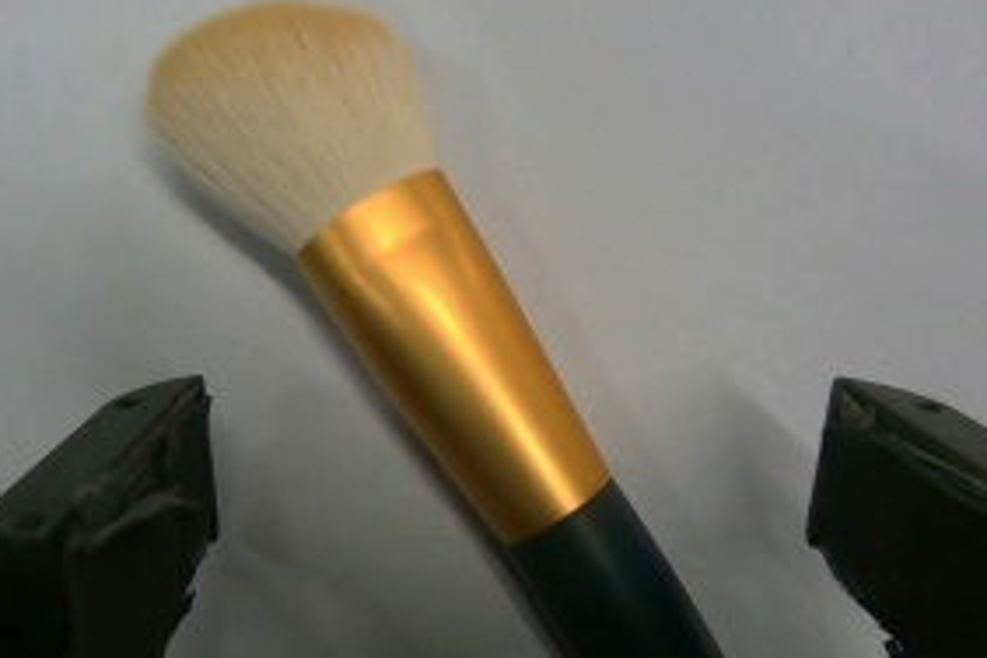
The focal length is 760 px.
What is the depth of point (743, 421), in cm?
11.1
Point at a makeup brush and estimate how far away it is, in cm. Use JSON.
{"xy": [285, 96], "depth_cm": 9.6}
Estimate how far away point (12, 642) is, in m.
0.06
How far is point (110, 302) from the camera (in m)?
0.11
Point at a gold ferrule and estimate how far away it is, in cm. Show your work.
Pixel: (400, 271)
Edges: (361, 205), (567, 514)
Size in the image = √((567 - 361)² + (514 - 205)²) = 371 px
True size ≈ 4.6 cm
Distance from the camera = focal length × true size / size in the image = 760 × 4.6 / 371 = 9.4 cm
